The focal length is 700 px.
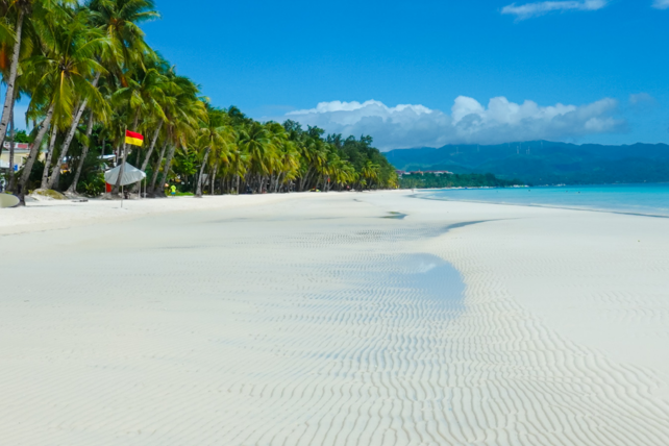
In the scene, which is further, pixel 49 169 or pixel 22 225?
pixel 49 169

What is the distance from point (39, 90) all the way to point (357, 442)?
3475cm

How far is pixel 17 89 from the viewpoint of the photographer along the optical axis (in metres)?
34.8

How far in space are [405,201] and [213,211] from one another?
108 ft

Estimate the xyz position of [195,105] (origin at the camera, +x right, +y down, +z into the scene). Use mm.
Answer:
(-10018, -8614, 52426)

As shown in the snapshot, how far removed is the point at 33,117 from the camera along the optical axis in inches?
1540

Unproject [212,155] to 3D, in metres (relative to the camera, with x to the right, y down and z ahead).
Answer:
(-11.82, -6.66, 70.45)

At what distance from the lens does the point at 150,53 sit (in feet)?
145

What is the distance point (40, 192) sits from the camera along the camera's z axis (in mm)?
42305

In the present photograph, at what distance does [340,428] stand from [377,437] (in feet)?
0.87

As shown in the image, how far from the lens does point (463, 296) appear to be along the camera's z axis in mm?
9253

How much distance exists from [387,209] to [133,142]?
1709 cm

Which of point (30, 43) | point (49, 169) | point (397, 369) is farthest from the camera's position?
point (49, 169)

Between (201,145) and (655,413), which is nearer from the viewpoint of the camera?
(655,413)

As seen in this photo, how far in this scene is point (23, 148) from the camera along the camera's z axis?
74.7 m

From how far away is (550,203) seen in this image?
183 ft

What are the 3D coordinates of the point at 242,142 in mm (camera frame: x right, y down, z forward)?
(-10249, -9224, 80949)

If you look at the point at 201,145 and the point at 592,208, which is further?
the point at 201,145

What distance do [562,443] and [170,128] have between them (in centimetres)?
5134

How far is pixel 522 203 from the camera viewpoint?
57.5 metres

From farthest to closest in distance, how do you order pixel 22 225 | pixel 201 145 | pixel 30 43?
pixel 201 145 > pixel 30 43 > pixel 22 225

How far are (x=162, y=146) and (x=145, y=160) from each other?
11601 mm

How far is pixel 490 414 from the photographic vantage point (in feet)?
15.0
